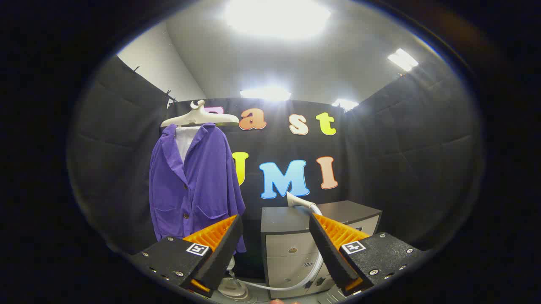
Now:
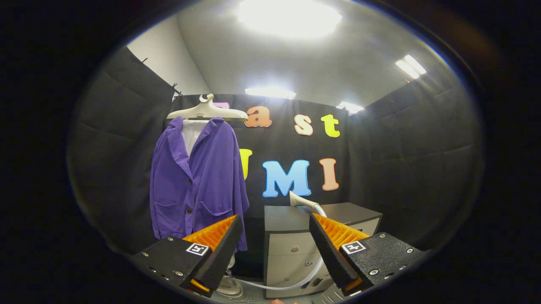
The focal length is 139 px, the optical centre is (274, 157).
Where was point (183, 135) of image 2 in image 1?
[176, 142]
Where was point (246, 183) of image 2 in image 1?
[242, 185]
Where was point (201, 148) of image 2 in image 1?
[194, 154]
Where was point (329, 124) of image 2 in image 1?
[324, 122]
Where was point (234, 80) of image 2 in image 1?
[228, 84]
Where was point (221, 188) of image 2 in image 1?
[216, 192]
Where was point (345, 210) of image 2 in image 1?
[343, 208]
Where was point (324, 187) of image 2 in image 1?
[323, 186]
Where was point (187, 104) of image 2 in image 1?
[181, 110]
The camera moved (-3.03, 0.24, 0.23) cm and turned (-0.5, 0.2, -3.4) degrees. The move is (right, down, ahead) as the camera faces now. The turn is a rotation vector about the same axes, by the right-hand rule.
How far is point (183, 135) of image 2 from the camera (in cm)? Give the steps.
In image 1: (176, 142)
Lens distortion: too large to triangulate
Depth: about 44.1 cm
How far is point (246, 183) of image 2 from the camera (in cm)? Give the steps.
In image 1: (242, 185)
Lens distortion: too large to triangulate
Depth: about 92.5 cm
